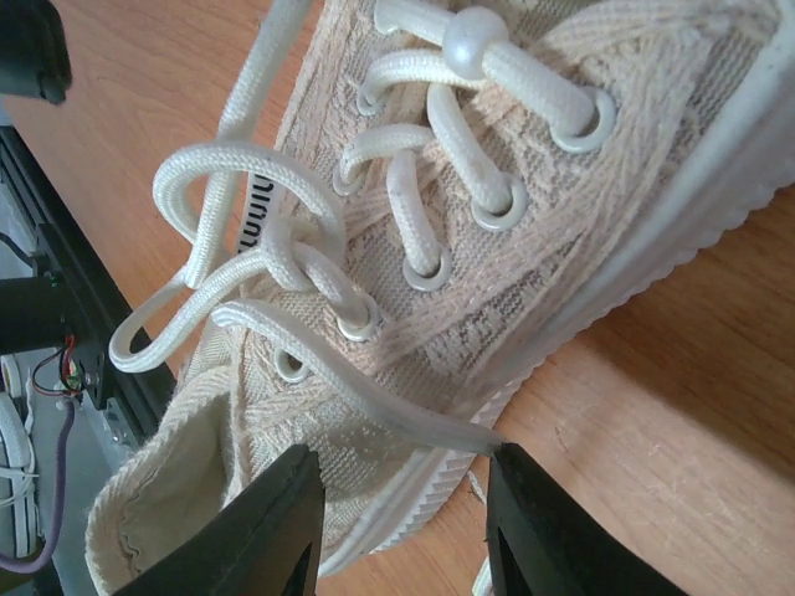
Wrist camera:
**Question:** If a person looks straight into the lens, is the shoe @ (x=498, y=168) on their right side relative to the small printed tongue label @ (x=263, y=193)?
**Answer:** No

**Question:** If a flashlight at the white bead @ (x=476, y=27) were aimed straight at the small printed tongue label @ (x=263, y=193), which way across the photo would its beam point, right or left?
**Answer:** Left

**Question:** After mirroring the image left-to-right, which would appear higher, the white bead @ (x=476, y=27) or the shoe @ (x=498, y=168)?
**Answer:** The white bead

